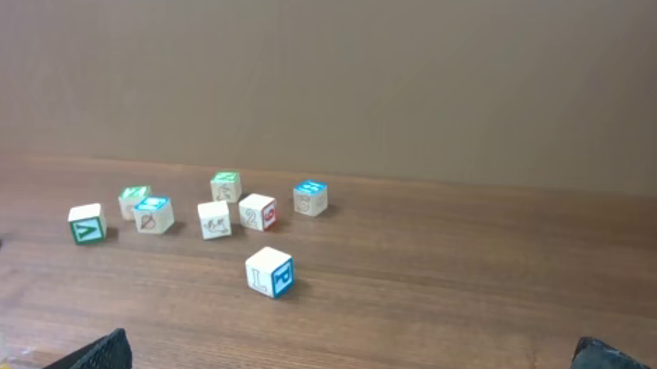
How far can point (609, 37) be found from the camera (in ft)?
1.67

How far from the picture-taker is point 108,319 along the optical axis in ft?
1.27

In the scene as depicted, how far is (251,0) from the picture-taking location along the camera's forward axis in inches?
22.98

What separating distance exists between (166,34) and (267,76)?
0.487 ft

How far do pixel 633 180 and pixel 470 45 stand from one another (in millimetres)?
277

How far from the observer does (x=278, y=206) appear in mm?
565

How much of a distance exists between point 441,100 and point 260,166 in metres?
0.28

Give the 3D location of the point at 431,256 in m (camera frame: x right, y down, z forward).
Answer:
(0.105, 0.073, 0.459)

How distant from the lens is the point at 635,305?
37.9 cm

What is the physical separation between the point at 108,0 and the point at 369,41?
35.7cm

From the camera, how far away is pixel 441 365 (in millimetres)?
329

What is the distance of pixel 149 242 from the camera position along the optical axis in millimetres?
499

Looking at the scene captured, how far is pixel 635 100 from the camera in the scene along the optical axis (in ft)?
1.74

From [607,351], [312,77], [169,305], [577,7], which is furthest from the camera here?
[312,77]

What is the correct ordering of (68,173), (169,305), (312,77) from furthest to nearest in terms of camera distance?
(68,173), (312,77), (169,305)

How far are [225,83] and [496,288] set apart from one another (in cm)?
44.2

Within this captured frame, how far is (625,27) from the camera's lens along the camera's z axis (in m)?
0.50

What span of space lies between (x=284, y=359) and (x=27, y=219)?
15.59 inches

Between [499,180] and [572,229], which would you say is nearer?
[572,229]

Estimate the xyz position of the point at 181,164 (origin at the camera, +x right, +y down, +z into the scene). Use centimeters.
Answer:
(-22.1, -3.0, 70.0)

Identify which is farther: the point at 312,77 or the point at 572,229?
the point at 312,77

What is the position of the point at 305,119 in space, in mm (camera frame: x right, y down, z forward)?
(-31, -89, 634)

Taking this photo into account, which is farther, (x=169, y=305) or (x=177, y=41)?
(x=177, y=41)
